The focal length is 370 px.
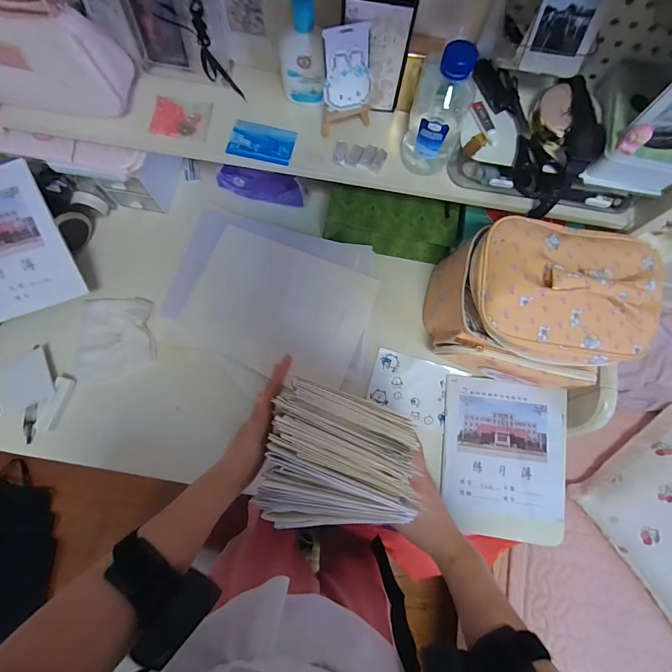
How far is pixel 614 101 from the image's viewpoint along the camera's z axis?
1.317 ft

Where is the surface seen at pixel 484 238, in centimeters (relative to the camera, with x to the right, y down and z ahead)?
(18.1, -11.9, 44.9)

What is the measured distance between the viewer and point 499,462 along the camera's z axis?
533 mm

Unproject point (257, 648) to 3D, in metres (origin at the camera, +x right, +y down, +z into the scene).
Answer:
(-0.072, 0.285, 0.336)

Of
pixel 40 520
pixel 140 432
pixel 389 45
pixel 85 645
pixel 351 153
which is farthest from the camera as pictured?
pixel 40 520

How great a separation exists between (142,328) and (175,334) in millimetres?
49

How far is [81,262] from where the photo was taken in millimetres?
596

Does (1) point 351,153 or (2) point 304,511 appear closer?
(2) point 304,511

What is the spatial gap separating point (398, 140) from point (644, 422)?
80.1 centimetres

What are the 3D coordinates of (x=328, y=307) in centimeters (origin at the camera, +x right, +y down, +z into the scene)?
(-1.2, -4.5, 57.4)

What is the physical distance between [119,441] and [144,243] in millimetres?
317

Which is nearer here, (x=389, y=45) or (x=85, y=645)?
(x=85, y=645)

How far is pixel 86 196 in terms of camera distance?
58.7 cm

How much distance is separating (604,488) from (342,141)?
799 mm

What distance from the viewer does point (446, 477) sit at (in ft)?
1.755

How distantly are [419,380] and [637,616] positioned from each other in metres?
0.691

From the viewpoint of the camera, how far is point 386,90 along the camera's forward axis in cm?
46.3

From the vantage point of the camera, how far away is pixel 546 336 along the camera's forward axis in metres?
0.425

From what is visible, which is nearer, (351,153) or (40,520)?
(351,153)

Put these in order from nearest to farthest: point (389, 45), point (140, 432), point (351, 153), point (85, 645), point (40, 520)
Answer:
point (85, 645) < point (389, 45) < point (351, 153) < point (140, 432) < point (40, 520)

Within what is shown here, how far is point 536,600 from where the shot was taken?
0.746 meters

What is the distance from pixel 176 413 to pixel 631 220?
0.676 m

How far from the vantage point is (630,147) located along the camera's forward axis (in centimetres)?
37.7
